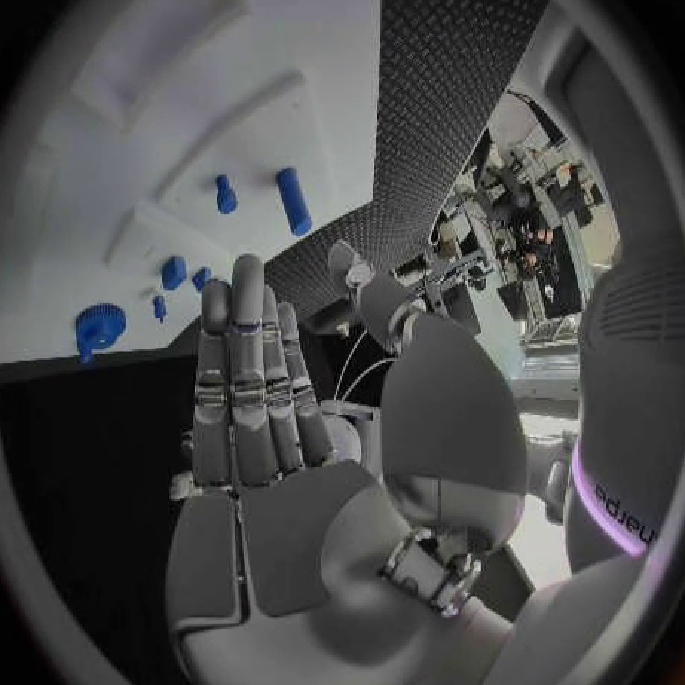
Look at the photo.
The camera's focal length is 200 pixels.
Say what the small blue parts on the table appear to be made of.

Plastic

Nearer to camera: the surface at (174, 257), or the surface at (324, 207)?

the surface at (174, 257)

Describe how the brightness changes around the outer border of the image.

Dark, vignetted corners

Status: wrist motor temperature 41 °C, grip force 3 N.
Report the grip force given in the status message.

The grip force is 3 N.

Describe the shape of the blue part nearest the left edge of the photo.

It is round like a gear or knob, with a ridged rim and a small piece sticking out at the bottom.

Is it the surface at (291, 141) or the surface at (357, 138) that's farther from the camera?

the surface at (357, 138)

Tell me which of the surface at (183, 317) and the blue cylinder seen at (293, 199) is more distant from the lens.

the surface at (183, 317)

